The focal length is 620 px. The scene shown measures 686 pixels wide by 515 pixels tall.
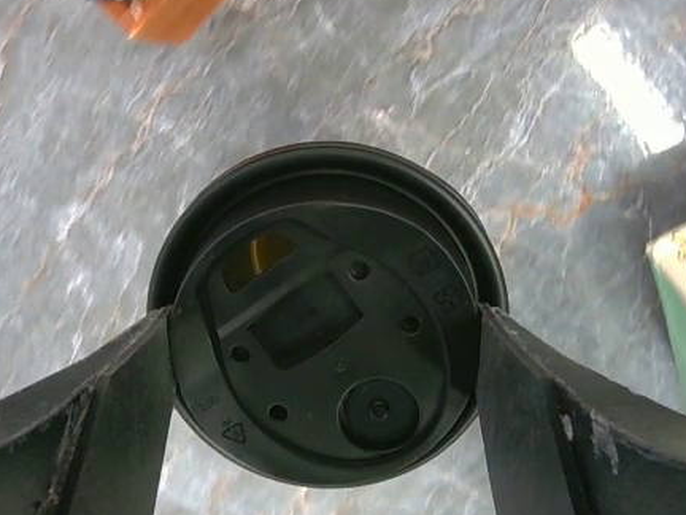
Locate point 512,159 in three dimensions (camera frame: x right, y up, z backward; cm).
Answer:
(6.4, 3.7, -23.4)

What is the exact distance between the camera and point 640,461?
7.0 cm

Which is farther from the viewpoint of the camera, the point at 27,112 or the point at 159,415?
the point at 27,112

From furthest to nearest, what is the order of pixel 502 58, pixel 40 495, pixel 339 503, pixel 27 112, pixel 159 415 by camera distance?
pixel 339 503 → pixel 27 112 → pixel 502 58 → pixel 159 415 → pixel 40 495

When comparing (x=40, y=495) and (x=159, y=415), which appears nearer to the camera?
(x=40, y=495)

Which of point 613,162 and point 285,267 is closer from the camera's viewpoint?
point 285,267

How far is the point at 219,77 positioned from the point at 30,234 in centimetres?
10.7

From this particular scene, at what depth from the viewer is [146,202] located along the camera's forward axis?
252 mm

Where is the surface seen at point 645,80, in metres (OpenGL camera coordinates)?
(0.108, 0.064, -0.222)

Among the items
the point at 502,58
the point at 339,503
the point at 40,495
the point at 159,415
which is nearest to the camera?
the point at 40,495

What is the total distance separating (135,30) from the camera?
18.5 cm

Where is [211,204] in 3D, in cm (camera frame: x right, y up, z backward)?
(-3.1, 1.3, -14.9)

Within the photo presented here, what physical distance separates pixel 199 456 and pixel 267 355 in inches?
6.39

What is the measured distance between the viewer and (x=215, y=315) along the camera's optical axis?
145 millimetres

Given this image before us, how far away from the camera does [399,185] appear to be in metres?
0.15

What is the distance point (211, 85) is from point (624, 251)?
0.562 ft

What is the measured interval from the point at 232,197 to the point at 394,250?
0.135ft

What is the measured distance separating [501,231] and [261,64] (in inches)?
4.40

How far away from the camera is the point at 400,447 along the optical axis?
0.15 m

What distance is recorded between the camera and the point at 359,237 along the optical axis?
13.9 cm

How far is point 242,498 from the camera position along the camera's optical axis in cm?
29.1

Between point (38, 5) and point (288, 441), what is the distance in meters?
0.19

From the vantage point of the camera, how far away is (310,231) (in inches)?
5.48
